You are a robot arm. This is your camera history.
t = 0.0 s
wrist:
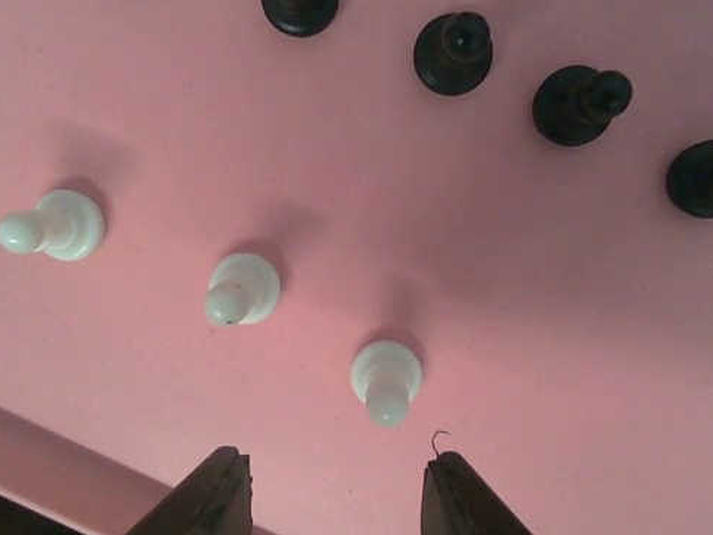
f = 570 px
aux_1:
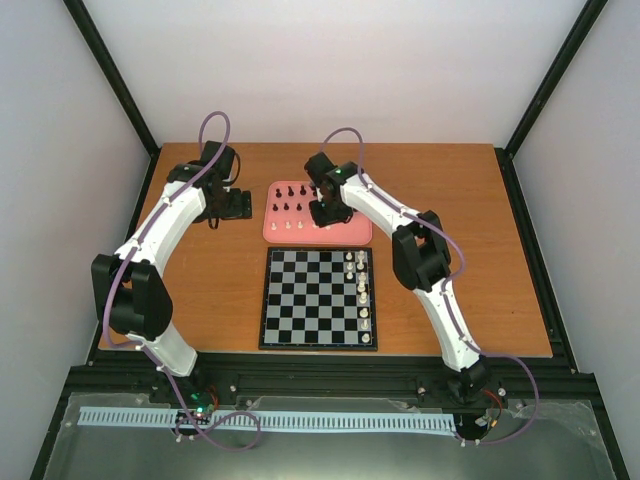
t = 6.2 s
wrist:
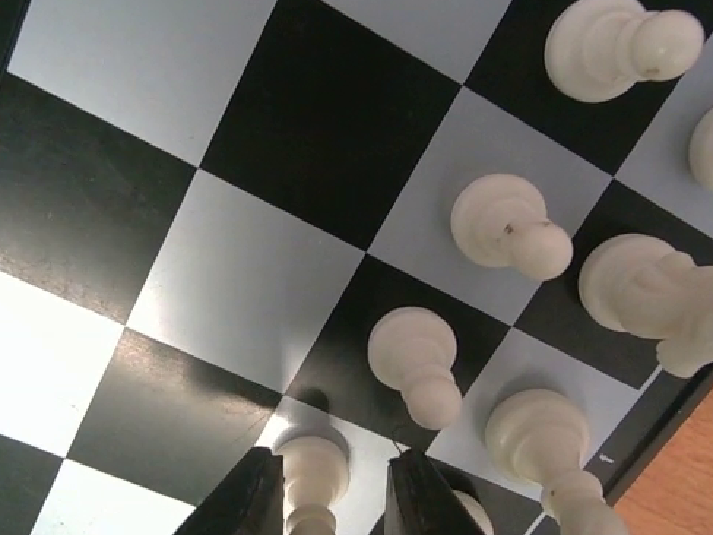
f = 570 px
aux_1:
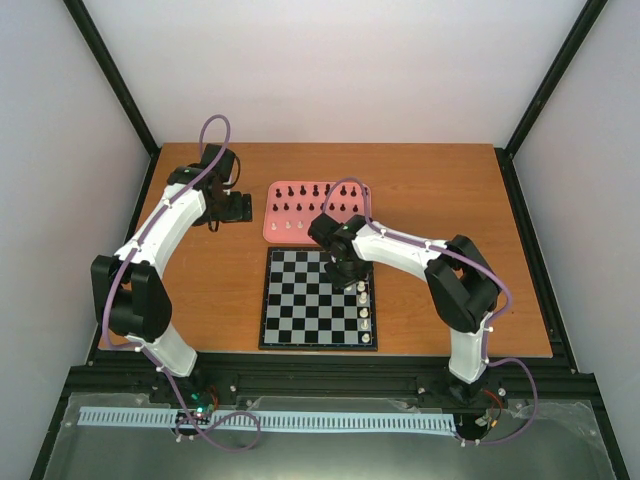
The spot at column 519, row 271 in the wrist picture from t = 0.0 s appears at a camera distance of 12.7 centimetres.
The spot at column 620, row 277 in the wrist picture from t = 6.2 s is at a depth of 9.8 centimetres.
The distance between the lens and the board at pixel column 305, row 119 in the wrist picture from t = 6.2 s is 9.2 centimetres.
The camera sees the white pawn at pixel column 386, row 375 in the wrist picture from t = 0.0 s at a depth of 12.1 centimetres.
